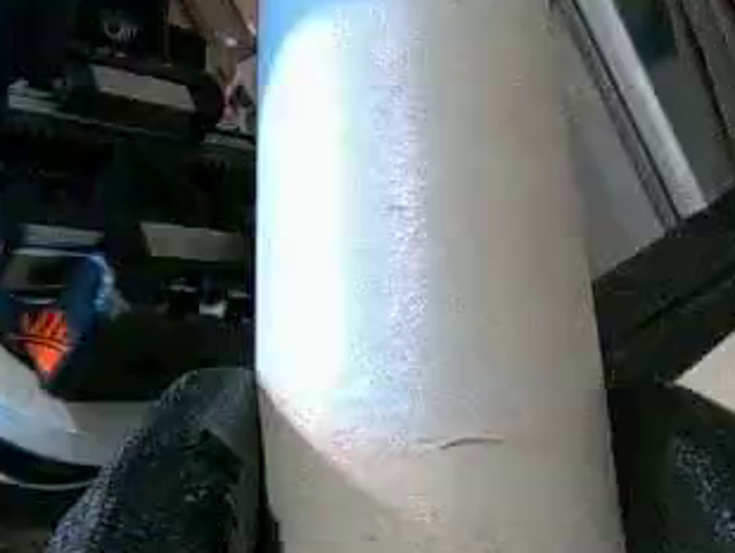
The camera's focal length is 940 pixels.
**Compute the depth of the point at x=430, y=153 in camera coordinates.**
10.4 centimetres

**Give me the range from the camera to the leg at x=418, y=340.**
9.6 centimetres

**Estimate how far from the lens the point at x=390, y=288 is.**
9.8 centimetres

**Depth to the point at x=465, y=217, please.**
10.1 centimetres

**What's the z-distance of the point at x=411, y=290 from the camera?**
9.8 centimetres

